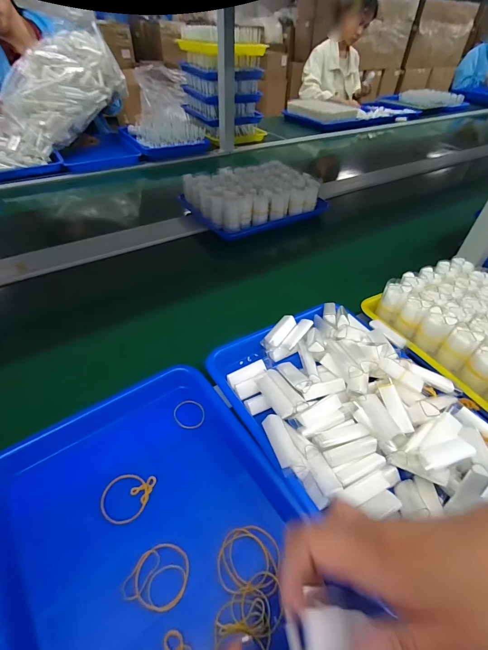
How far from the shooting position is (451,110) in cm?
174.9

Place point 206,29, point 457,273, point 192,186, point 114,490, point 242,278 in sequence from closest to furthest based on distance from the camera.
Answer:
point 114,490 < point 457,273 < point 192,186 < point 242,278 < point 206,29

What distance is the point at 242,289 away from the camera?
842 millimetres

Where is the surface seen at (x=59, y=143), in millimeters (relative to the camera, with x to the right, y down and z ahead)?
(-584, -572, 1003)

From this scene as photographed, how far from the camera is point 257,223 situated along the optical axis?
0.732 metres

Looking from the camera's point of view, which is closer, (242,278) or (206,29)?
(242,278)

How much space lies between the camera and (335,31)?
1.678m

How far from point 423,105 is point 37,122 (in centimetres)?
194.5

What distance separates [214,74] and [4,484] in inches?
48.93

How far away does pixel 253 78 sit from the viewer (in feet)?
3.740

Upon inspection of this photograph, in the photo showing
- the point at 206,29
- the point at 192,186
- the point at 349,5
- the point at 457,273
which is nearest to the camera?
the point at 457,273

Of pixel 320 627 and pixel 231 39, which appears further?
pixel 231 39

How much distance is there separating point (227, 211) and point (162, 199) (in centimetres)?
87.6

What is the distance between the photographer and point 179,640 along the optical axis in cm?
25.2

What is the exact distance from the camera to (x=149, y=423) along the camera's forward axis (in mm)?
386

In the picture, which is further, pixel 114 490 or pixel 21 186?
pixel 21 186

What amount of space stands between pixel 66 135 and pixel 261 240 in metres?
0.749

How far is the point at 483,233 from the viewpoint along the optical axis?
22.36 inches

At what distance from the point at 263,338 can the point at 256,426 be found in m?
0.135

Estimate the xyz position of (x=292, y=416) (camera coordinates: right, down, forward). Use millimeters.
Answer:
(56, 106, 370)

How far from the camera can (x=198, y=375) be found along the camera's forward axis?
1.343 feet

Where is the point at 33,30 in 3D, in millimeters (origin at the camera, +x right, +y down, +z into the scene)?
(-726, -1017, 1097)
